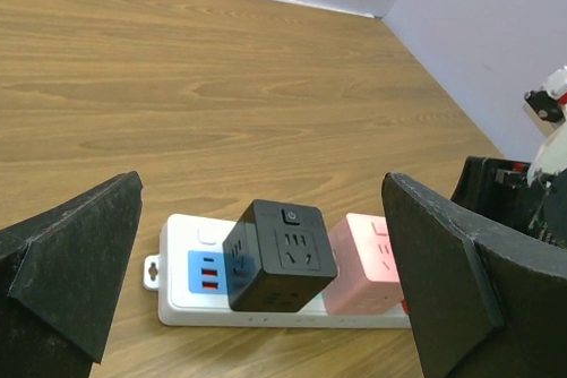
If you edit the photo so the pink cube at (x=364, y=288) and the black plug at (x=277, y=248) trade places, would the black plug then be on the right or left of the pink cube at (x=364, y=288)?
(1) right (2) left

(1)

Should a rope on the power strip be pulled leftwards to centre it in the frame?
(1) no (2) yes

(1)

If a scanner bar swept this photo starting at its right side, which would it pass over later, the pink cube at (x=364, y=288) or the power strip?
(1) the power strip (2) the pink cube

(1)

